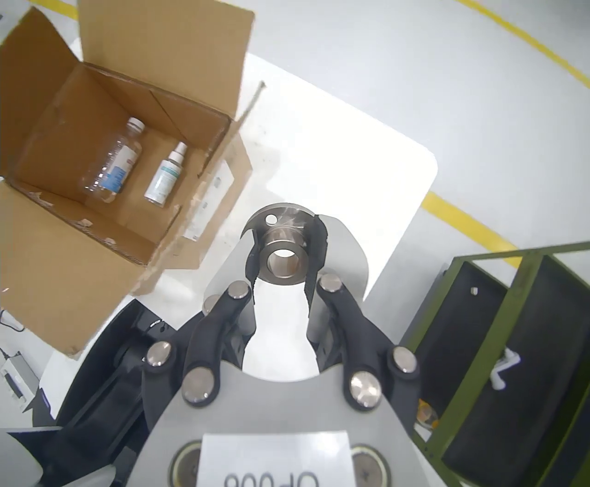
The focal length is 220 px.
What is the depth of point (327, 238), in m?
0.106
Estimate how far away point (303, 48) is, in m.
1.205
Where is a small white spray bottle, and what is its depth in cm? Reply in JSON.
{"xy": [168, 171], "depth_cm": 44.1}
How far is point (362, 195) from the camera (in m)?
0.449
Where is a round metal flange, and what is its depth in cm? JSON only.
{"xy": [281, 227], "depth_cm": 12.6}
